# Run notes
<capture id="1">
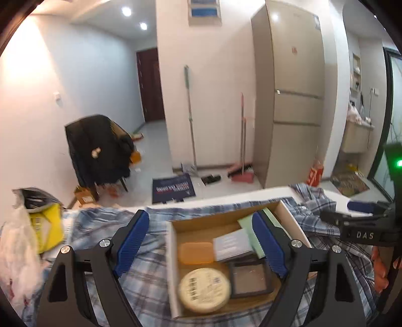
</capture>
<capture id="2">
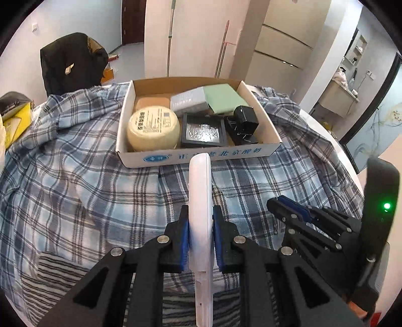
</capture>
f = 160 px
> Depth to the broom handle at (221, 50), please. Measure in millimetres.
1066mm from the camera.
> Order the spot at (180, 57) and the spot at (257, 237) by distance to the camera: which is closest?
The spot at (257, 237).
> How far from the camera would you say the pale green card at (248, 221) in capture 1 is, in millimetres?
About 284mm.
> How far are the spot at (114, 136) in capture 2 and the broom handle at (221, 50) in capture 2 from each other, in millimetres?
About 1356mm apart.
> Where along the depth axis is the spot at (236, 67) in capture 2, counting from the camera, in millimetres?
About 1260mm.
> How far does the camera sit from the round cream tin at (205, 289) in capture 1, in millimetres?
Its depth is about 164mm.
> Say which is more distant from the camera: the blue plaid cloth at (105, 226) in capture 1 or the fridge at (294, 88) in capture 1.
The fridge, I'd say.
